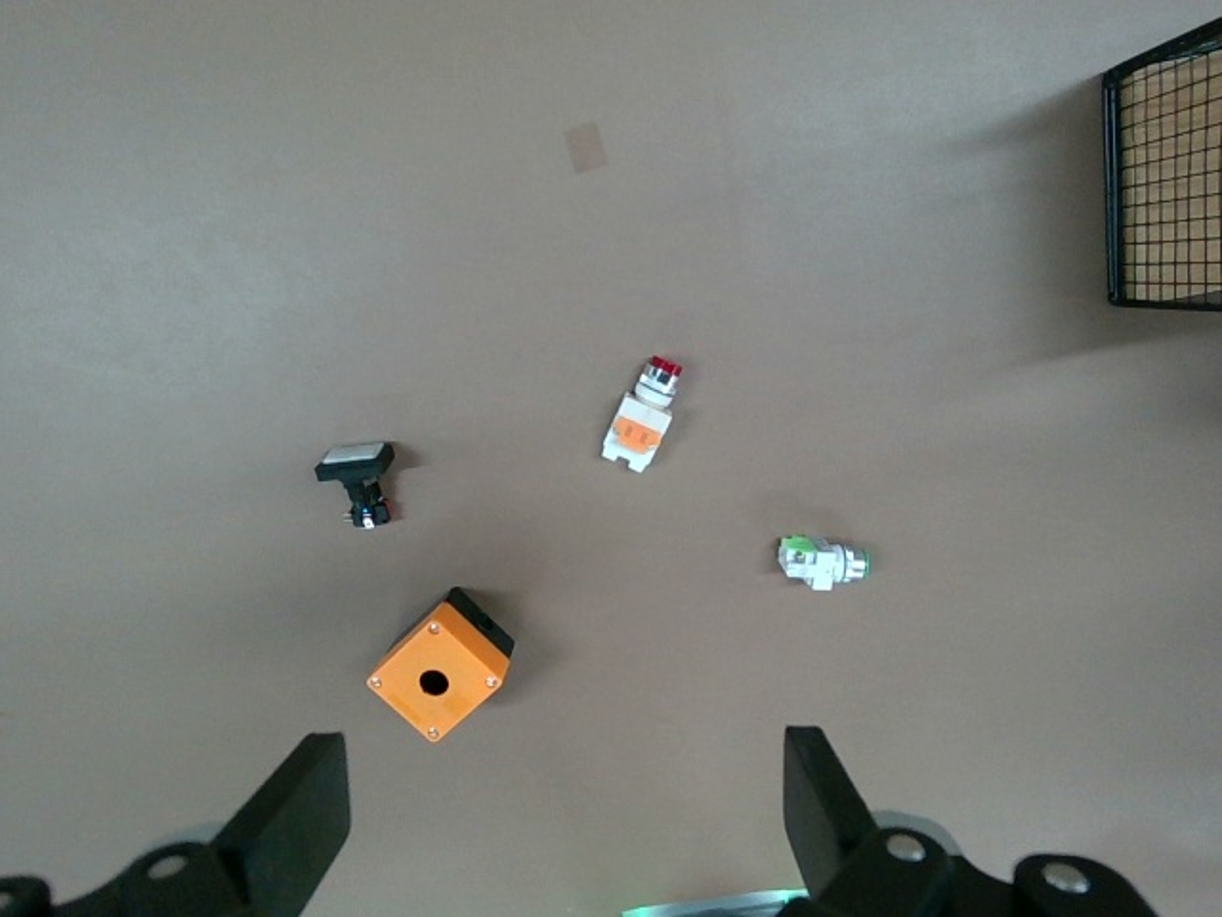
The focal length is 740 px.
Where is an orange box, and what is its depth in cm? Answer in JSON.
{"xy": [447, 667], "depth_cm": 54.5}
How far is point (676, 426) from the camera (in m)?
0.558
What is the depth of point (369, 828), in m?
0.656
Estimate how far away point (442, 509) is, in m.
0.579
